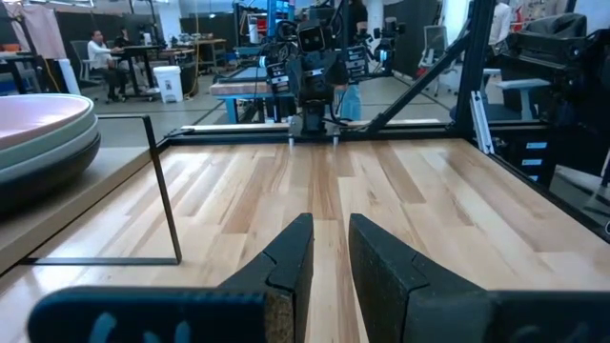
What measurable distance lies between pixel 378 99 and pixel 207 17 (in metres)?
2.483

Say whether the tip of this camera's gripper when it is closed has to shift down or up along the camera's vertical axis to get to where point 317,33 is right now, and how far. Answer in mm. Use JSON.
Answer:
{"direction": "up", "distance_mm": 272}

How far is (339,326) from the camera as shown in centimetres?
28.4

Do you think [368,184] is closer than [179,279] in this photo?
No

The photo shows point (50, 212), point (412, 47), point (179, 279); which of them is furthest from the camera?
point (412, 47)

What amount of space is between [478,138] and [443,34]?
363.8 centimetres

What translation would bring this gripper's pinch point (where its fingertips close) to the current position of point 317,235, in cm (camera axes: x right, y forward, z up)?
(0.4, 30.2, -6.3)

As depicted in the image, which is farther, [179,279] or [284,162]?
[284,162]

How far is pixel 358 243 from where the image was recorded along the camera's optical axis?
90mm

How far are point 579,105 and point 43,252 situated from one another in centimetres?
105.4

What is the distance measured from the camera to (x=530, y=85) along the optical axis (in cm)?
171.7

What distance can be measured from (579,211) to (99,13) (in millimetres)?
4672

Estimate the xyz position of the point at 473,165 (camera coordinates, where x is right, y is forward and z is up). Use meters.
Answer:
(0.324, 0.599, 0.018)

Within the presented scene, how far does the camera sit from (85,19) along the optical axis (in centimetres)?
350.7

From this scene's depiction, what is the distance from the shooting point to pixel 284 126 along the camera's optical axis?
839mm

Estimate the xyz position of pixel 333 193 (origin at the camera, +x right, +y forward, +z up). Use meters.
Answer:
(0.044, 0.517, -0.033)

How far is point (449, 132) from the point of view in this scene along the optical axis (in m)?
0.746

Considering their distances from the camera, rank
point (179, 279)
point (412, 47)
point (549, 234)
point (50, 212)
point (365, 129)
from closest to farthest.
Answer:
1. point (179, 279)
2. point (549, 234)
3. point (50, 212)
4. point (365, 129)
5. point (412, 47)

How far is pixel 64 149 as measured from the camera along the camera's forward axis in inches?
17.85

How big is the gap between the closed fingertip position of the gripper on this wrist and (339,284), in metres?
0.244

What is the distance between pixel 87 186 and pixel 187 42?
13.796ft

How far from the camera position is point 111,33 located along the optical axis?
3739 millimetres

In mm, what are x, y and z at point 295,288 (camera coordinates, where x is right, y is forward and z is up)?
(-2, 60, -22)

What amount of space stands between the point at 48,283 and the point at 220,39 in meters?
4.234

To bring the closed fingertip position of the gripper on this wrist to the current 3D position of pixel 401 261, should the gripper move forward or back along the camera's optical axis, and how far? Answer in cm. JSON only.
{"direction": "back", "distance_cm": 3.8}

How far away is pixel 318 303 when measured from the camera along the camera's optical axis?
0.309m

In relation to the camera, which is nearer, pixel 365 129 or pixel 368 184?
pixel 368 184
